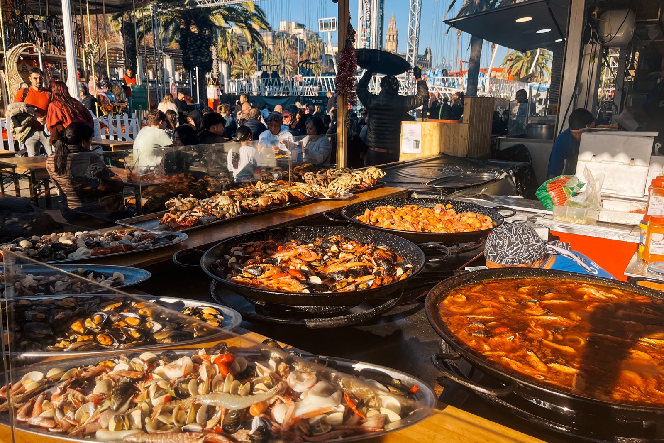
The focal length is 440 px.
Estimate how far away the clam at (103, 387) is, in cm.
102.6
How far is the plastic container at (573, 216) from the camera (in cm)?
297.7
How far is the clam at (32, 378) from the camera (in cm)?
106.9
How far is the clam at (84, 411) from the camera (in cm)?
97.7
